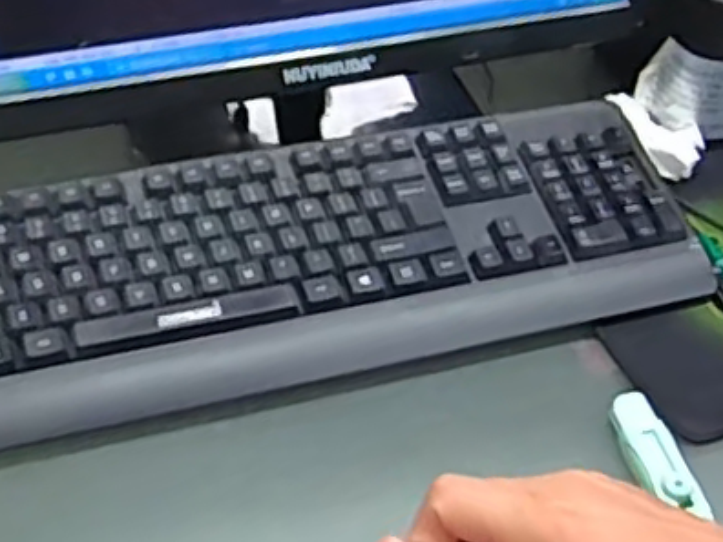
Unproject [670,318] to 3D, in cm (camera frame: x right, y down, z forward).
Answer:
(18.2, 2.8, 59.0)

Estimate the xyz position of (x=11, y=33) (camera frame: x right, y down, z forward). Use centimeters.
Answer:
(-28.6, -19.4, 90.7)

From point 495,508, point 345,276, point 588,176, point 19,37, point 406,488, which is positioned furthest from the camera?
point 19,37

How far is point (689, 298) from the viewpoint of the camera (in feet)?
1.960

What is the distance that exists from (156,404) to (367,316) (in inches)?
4.69

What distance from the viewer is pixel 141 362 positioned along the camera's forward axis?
536mm

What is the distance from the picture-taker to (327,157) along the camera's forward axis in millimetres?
630

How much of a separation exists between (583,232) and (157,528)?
288 millimetres

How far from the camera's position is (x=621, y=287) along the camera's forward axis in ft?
1.949

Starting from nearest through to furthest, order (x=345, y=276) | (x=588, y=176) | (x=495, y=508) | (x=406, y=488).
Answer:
(x=495, y=508)
(x=406, y=488)
(x=345, y=276)
(x=588, y=176)

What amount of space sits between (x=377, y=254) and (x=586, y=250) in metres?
0.124

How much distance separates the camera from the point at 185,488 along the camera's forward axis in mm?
514

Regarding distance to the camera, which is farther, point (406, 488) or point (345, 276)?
point (345, 276)

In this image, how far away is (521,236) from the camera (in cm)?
59.8

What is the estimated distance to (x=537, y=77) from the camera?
0.764 metres

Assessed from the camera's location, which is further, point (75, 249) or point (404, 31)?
point (404, 31)

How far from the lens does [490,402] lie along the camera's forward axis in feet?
1.795

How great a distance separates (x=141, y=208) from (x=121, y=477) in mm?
157

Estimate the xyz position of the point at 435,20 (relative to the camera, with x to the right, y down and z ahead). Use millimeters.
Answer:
(47, -153, 645)

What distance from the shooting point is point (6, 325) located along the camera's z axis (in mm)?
539

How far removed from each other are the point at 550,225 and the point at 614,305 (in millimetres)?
61

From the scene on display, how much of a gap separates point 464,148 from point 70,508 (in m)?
0.308

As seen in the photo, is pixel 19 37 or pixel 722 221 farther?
pixel 19 37
